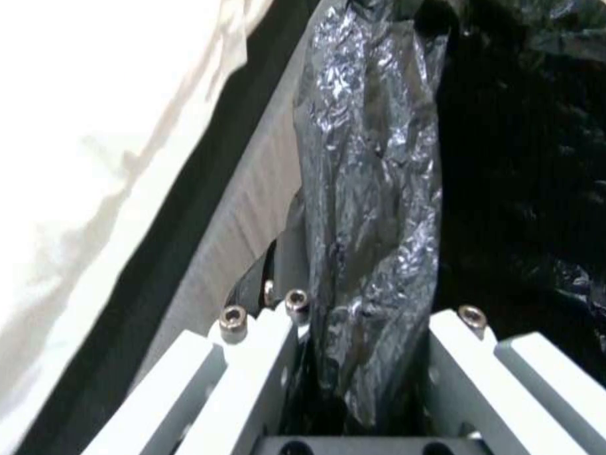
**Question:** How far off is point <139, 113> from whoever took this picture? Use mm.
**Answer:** Depth: 266 mm.

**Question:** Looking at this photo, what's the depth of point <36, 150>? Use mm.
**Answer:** About 202 mm from the camera.

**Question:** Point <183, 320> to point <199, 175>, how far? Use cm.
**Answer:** It comes to 13.7 cm.

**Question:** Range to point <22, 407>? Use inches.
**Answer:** Close to 8.9 in.

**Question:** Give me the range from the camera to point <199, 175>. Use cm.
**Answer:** Its depth is about 40.2 cm.

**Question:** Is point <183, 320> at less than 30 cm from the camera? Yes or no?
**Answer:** No

